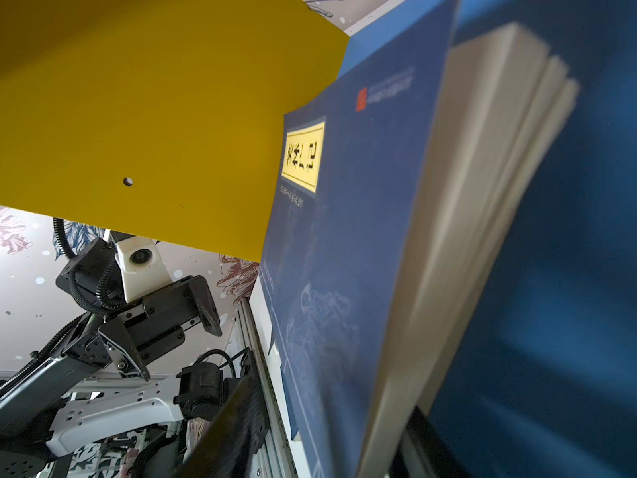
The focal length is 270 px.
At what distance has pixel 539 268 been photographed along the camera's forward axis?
0.074 metres

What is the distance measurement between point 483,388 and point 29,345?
3.308 ft

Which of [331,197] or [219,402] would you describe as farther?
[219,402]

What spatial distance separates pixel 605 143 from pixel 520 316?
0.148 ft

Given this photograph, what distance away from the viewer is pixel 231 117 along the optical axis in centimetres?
20.7

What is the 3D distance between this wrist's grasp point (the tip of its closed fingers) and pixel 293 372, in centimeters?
2.8

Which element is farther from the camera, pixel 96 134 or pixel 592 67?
pixel 96 134

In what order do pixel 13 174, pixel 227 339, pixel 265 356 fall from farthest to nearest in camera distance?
pixel 227 339 → pixel 265 356 → pixel 13 174

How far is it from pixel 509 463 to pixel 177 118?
0.240 metres

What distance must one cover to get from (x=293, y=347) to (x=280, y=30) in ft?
0.695

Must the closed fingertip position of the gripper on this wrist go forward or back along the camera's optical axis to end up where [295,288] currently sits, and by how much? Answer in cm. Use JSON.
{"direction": "forward", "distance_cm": 5.2}

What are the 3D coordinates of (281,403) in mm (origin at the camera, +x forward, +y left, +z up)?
(488, 67, -277)

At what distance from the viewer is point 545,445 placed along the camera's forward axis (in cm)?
6.7

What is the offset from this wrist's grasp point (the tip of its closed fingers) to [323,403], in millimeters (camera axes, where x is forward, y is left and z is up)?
(-3, -2, -3)

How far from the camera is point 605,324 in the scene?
62mm

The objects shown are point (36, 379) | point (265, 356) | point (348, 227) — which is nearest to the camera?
point (348, 227)

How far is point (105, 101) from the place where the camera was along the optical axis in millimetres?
176

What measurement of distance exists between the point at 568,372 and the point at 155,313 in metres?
0.366

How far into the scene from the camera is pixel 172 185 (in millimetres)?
205

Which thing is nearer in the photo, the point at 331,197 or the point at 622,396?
the point at 622,396

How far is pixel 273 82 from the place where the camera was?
0.692 ft

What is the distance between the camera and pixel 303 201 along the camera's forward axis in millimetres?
153

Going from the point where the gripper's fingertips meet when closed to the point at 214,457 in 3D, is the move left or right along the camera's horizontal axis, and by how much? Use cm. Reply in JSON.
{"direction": "left", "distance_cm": 2.3}

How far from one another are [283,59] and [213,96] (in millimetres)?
61

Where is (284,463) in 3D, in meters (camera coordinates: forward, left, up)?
(0.433, 0.054, -0.335)

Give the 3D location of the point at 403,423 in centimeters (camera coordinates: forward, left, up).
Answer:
(7.2, -2.3, -4.6)

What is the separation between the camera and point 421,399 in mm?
87
